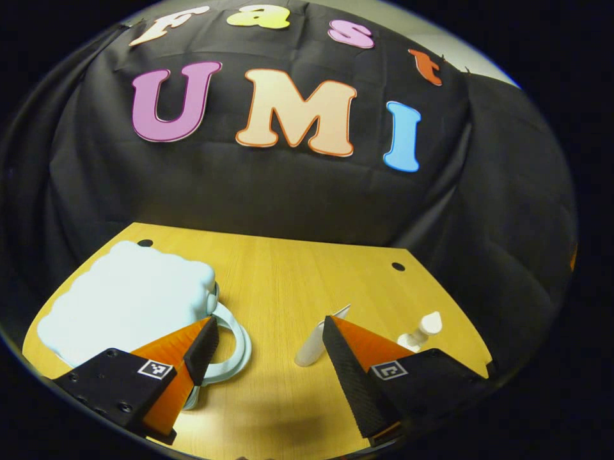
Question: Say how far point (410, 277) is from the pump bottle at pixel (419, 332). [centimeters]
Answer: 44.4 cm

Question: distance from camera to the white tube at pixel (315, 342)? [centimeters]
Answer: 22.6 cm

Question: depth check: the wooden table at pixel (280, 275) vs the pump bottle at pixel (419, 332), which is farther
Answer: the wooden table

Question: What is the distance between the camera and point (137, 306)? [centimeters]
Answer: 16.3 cm

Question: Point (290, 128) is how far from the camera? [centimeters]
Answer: 49.3 cm

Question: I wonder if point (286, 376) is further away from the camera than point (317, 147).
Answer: no

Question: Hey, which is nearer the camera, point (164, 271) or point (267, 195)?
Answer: point (164, 271)

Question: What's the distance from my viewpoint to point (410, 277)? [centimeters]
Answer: 59.4 cm

